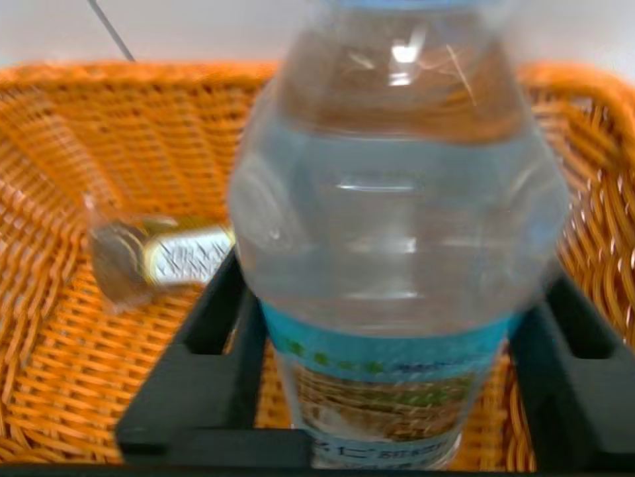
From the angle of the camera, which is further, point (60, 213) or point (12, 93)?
point (60, 213)

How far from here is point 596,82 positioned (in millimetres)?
146

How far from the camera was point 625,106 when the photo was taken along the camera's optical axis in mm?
139

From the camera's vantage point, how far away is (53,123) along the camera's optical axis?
0.21 metres

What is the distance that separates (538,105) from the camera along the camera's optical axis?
0.16 m

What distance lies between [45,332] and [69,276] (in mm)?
30

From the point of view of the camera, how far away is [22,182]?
220 mm

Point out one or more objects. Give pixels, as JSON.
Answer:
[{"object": "bottle", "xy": [393, 219]}]

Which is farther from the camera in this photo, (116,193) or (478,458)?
(116,193)

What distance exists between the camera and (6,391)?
20.5 centimetres

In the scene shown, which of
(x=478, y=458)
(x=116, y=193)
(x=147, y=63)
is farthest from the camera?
(x=116, y=193)

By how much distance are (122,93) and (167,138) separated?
0.085 feet

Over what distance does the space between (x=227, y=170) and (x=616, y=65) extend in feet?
0.56

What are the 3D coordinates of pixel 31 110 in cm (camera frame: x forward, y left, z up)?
(20.9, 13.4, 6.0)

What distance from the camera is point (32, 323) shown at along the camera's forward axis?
0.22 m

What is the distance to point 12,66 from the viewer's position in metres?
0.21

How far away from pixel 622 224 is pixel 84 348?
236mm

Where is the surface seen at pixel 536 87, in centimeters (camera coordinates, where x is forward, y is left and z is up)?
(15.3, -8.1, 5.6)
